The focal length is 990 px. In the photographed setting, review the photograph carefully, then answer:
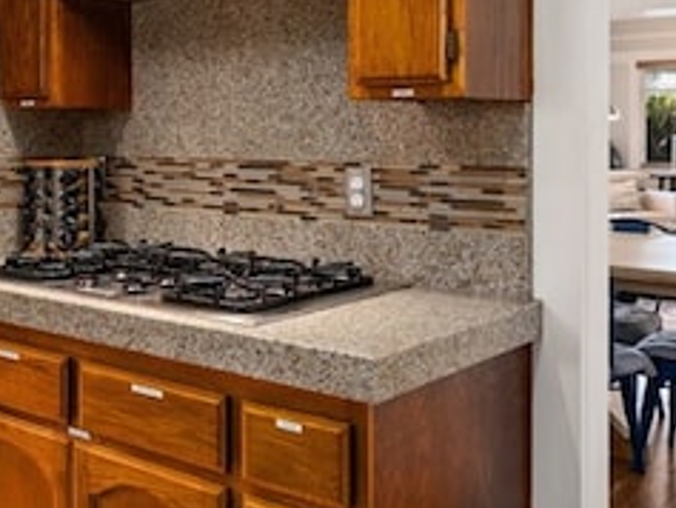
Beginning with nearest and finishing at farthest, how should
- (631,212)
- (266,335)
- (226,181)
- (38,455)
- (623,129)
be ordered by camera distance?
(266,335) < (38,455) < (226,181) < (631,212) < (623,129)

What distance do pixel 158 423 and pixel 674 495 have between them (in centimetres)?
246

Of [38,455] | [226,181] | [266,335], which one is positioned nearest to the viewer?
[266,335]

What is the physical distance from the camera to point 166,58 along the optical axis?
2.86 metres

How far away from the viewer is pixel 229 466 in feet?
6.25

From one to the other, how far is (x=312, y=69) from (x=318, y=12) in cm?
15

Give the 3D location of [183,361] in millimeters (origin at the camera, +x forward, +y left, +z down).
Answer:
(1932, 303, 204)

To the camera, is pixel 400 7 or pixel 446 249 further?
pixel 446 249

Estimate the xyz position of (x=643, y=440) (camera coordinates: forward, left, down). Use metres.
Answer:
(4.08, -1.17, 0.71)

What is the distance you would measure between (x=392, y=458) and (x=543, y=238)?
68cm

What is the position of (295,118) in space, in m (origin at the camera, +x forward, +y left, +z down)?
(2.60, 0.12, -0.36)

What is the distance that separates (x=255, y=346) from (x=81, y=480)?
611 millimetres

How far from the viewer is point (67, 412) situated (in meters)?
2.17

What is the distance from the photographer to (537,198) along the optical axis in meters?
2.19

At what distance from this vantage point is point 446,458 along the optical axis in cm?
194

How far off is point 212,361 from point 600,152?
3.06ft

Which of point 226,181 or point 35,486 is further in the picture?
point 226,181

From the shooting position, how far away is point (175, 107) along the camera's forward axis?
2.87 meters

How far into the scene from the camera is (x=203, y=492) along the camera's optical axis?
193 centimetres

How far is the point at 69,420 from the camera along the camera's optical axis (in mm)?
2170

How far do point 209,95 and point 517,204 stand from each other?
100 centimetres

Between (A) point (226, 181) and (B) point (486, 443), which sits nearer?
(B) point (486, 443)

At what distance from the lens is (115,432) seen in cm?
208
